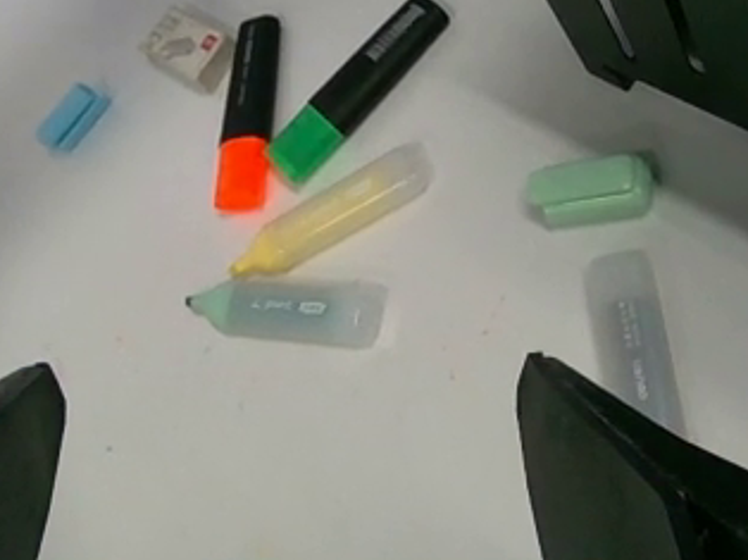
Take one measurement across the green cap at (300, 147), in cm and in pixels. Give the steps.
Actual size ≈ 3.2 cm
Edge pixels: (279, 169), (328, 120)
Size in pixels = √((328 − 279)² + (169 − 120)²) = 69 px
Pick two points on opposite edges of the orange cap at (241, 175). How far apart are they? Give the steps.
Actual size ≈ 3.5 cm
Edge pixels: (241, 139), (241, 210)
Size in pixels = 210 − 139 = 71 px
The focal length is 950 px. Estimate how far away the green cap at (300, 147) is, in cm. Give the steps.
Depth = focal length × actual size ÷ size in pixels = 950 × 3.2 ÷ 69 = 44.1 cm
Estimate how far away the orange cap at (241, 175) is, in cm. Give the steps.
Depth = focal length × actual size ÷ size in pixels = 950 × 3.5 ÷ 71 = 46.8 cm
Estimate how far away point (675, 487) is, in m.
0.091
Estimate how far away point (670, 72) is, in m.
0.329
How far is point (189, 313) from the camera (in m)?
0.454
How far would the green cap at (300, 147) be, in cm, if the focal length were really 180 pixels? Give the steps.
Depth = focal length × actual size ÷ size in pixels = 180 × 3.2 ÷ 69 = 8.3 cm
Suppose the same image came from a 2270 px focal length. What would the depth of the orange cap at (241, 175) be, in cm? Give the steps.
Depth = focal length × actual size ÷ size in pixels = 2270 × 3.5 ÷ 71 = 111.9 cm
